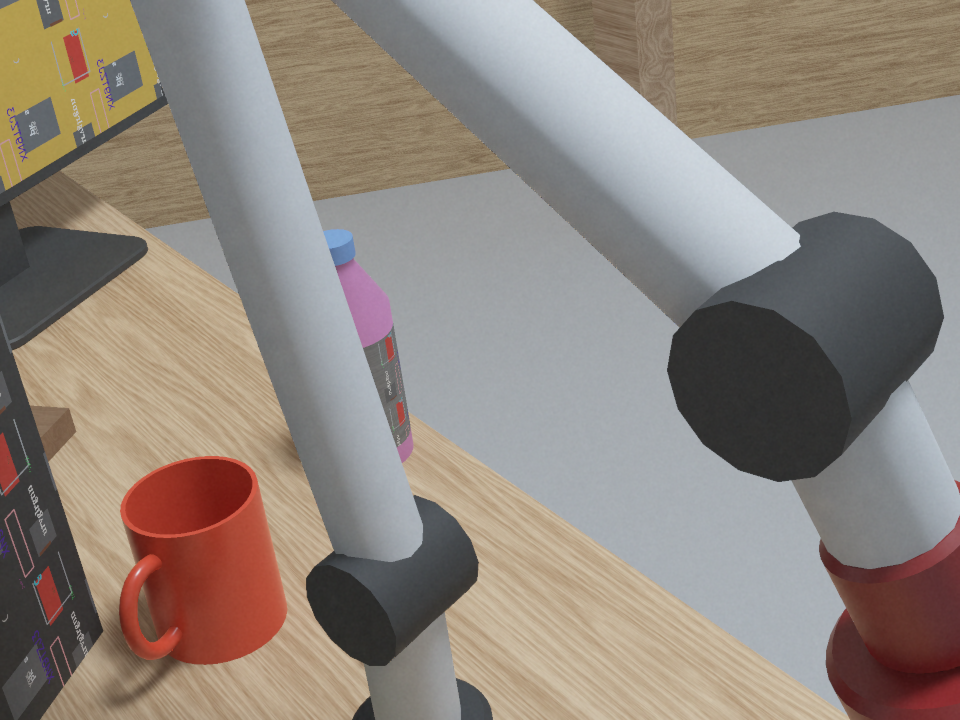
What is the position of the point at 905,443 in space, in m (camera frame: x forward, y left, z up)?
(0.416, -0.125, -0.024)

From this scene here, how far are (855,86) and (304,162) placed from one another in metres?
1.42

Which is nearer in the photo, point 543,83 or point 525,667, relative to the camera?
point 543,83

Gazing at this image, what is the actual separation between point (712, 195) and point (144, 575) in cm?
49.4

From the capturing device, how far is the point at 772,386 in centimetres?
39.7

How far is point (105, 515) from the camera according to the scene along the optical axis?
3.283ft

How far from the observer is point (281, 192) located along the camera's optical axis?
0.60 m

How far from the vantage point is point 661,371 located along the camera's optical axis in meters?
2.68

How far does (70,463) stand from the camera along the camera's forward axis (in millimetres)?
1066

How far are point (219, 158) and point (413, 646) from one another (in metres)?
0.26

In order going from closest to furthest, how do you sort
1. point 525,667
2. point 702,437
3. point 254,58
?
point 702,437, point 254,58, point 525,667

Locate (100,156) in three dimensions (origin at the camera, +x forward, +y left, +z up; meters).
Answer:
(3.454, 0.923, 0.495)

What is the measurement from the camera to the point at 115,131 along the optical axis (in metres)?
1.43

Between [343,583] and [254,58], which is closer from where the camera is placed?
[254,58]

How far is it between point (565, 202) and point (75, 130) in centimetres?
104.6

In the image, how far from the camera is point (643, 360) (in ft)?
8.95

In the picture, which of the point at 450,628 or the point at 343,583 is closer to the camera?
the point at 343,583

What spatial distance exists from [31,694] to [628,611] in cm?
35.1

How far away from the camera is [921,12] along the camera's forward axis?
11.714 feet

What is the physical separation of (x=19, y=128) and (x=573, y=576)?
2.413 feet

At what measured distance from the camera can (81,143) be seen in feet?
4.56

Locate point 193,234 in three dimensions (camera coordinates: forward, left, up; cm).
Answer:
(349.6, 70.5, 30.9)

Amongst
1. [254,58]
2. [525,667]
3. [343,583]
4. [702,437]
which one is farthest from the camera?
[525,667]
